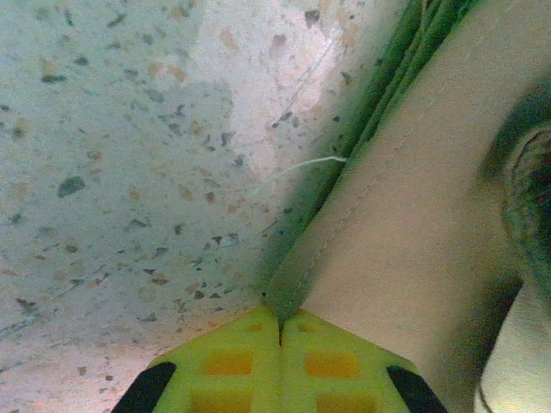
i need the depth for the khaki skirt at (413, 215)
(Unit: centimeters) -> Close to 9.0 cm.
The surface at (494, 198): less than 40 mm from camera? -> No.
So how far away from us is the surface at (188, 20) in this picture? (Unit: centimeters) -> Roughly 5.0 cm from the viewpoint.
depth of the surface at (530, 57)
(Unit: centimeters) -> It's about 7.6 cm away.
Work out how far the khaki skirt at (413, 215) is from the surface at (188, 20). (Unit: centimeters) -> Estimated: 7.1 cm.
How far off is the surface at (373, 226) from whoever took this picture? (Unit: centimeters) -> 8.7 cm from the camera.
